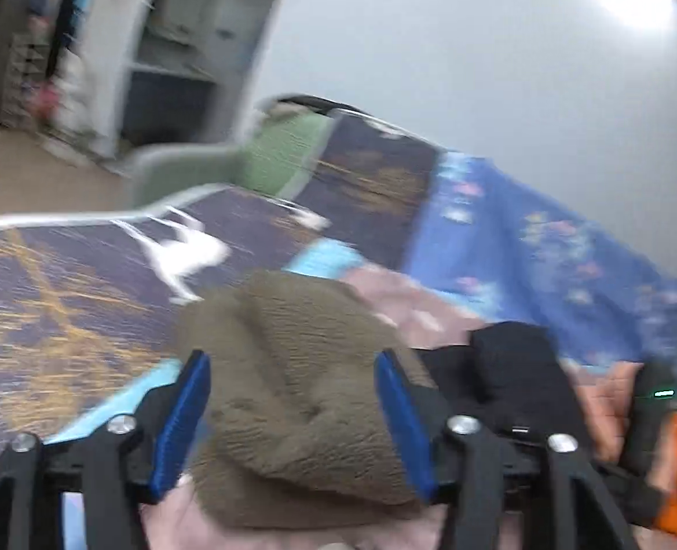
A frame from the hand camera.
Q: The spot at pixel (400, 8) or the spot at pixel (224, 371), farther from camera?
A: spot at pixel (400, 8)
Q: how far away is the spot at pixel (260, 292) from the camera in this shot
(in centimetres) Leave out the unit.
A: 33.6
Q: Which object has the greater depth, the spot at pixel (416, 222) or the spot at pixel (222, 425)?
A: spot at pixel (416, 222)
Q: Depth of the spot at pixel (345, 69) from the viewer in centimetres? Leave out the unit.
A: 135.2
Q: Checking: how far is the spot at pixel (420, 244) from my camera right now in centimetres? Leave out the unit.
A: 109.1
Q: What is the true 3D distance from the spot at pixel (345, 69) to the spot at pixel (222, 425) in centimetres? Leave out the unit.
A: 150.5
